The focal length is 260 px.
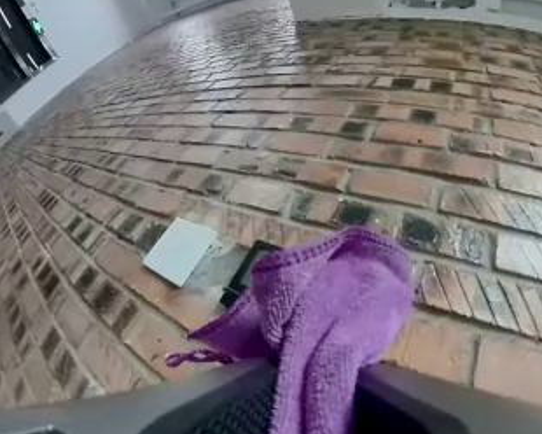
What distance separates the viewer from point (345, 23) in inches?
33.68

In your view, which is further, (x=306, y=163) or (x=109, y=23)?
(x=109, y=23)

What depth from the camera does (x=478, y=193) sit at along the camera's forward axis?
0.27 meters

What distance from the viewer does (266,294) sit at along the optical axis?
10.0cm

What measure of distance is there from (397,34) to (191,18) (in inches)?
142.16

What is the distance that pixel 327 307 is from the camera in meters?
0.10

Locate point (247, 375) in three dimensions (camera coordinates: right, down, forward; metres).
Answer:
(-0.009, 0.054, 0.082)

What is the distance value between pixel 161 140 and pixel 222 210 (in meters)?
0.37

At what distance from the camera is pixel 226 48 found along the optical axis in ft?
3.56

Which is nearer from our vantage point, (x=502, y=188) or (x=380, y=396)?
(x=380, y=396)

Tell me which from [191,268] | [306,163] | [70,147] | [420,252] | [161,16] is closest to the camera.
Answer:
[420,252]

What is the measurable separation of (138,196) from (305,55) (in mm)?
606

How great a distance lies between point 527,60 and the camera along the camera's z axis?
1.354 ft

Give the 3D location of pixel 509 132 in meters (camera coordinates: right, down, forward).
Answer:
(0.367, -0.139, 0.306)

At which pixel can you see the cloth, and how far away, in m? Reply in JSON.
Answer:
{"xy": [315, 345], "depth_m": 0.088}

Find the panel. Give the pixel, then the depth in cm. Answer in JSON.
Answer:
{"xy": [240, 273], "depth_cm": 29.9}

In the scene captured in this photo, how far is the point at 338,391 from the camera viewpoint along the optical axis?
0.08 m

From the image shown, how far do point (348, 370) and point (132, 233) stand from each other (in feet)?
1.50

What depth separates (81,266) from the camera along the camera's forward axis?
1.458 feet
